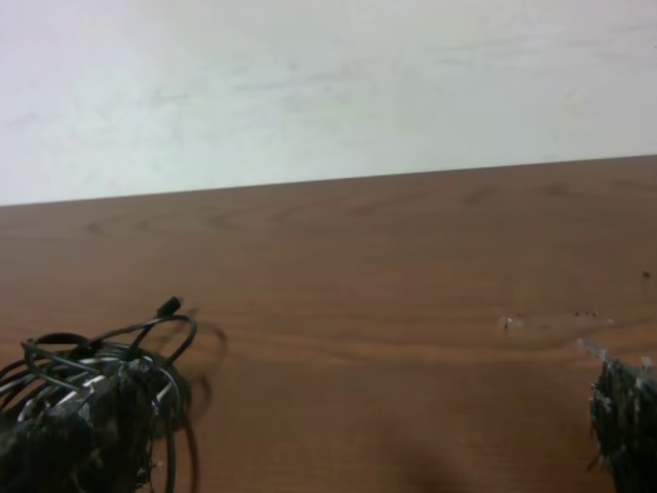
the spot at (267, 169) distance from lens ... 630 millimeters.
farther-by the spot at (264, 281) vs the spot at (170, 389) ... 118 millimeters.
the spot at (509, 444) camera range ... 247 millimeters.
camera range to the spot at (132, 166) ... 683 millimeters.
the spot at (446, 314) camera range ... 349 millimeters.
